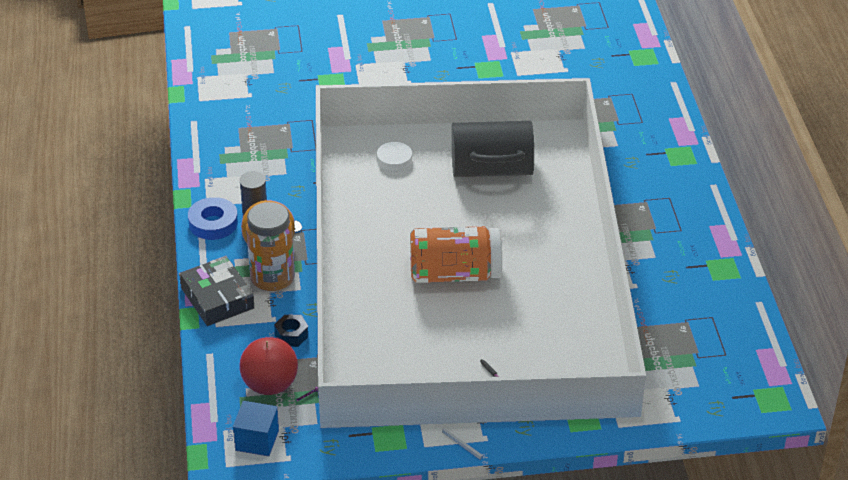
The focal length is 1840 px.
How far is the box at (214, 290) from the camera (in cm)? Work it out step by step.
Real span ≈ 7.5 cm
Edge pixels: (190, 300), (243, 280)
Span in pixels = √((243 − 190)² + (300 − 280)²) = 57 px
Distance = focal length × real span ÷ span in pixels = 1840 × 7.5 ÷ 57 = 242.1 cm
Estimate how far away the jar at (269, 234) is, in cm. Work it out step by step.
Real span ≈ 12.1 cm
Edge pixels: (267, 202), (273, 290)
Span in pixels = √((273 − 267)² + (290 − 202)²) = 88 px
Distance = focal length × real span ÷ span in pixels = 1840 × 12.1 ÷ 88 = 253.0 cm
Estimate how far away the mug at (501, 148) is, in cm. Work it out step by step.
Real span ≈ 11.5 cm
Edge pixels: (451, 150), (533, 147)
Span in pixels = √((533 − 451)² + (150 − 147)²) = 82 px
Distance = focal length × real span ÷ span in pixels = 1840 × 11.5 ÷ 82 = 258.0 cm
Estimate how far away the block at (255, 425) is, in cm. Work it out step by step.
Real span ≈ 6.1 cm
Edge pixels: (251, 453), (260, 404)
Span in pixels = √((260 − 251)² + (453 − 404)²) = 50 px
Distance = focal length × real span ÷ span in pixels = 1840 × 6.1 ÷ 50 = 224.5 cm
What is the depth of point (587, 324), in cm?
241.0
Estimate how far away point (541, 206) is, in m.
2.585
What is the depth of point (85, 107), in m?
3.761
